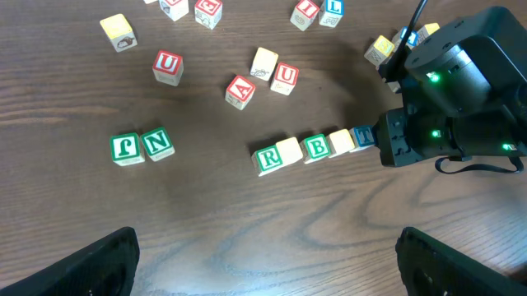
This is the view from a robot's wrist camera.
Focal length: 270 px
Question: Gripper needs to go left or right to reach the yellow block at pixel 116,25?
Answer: Left.

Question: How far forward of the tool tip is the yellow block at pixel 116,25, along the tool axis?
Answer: 30.5 cm.

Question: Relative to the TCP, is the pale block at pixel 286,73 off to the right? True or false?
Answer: True.

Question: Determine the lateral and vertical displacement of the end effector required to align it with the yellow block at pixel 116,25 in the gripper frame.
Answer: 19.2 cm left; 6.4 cm up.

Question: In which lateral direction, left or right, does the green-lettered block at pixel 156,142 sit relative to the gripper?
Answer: Left.

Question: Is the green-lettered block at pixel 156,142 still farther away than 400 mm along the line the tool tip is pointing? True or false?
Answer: False.

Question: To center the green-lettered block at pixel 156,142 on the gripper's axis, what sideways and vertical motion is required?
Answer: 12.8 cm left; 6.1 cm down.

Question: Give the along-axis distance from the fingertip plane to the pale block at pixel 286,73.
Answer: 31.5 cm.

